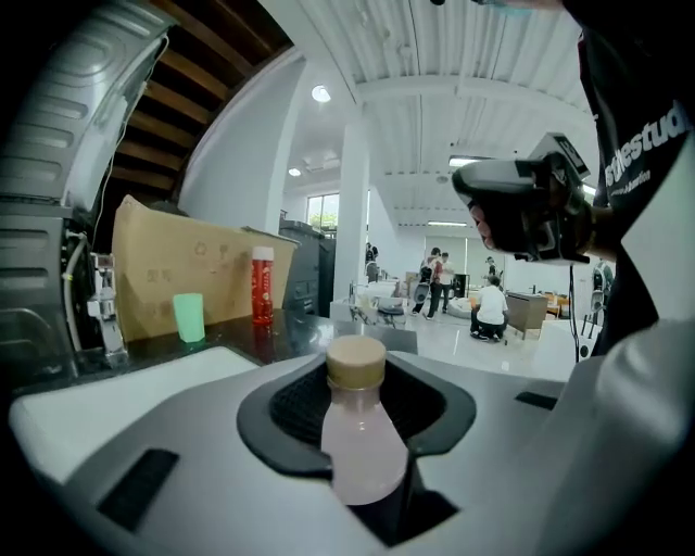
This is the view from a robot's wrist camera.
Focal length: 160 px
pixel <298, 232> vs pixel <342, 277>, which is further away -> Pixel <342, 277>.
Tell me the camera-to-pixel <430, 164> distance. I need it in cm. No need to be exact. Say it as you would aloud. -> Two hundred forty centimetres.
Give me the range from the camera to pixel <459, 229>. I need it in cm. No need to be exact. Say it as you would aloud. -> Four hundred sixty-eight centimetres.
